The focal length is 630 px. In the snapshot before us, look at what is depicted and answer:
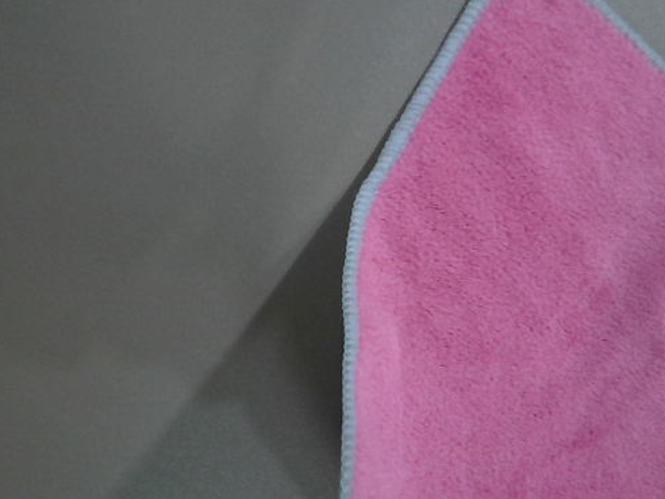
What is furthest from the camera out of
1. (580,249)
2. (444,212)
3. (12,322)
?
(580,249)

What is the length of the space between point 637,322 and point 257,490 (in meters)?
0.165

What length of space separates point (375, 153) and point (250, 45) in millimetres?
57

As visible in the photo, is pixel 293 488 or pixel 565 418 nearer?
pixel 293 488

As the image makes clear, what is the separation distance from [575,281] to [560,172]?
1.71 inches

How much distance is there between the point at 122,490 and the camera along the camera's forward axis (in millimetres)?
202

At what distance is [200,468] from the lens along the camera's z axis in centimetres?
21.0

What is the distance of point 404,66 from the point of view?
0.742ft

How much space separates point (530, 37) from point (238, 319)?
0.153 metres

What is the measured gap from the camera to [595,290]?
25.6 cm

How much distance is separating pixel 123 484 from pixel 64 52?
13.8 centimetres

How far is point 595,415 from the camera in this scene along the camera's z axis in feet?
0.855

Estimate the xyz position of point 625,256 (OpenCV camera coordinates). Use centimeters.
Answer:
(11.8, 0.3, 26.0)

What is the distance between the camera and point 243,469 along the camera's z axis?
0.214 metres

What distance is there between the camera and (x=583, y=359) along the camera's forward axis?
0.842 ft

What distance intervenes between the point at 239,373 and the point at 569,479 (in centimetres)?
14.1

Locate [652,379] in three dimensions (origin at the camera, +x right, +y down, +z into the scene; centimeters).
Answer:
(13.1, 5.3, 26.8)

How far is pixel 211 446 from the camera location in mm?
210

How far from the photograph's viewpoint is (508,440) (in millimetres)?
243

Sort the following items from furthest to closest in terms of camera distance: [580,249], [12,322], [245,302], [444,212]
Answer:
[580,249]
[444,212]
[245,302]
[12,322]

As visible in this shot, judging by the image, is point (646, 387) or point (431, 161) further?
point (646, 387)

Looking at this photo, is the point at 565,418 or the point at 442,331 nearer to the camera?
the point at 442,331

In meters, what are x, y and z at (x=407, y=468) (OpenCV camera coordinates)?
(0.026, 0.076, 0.224)
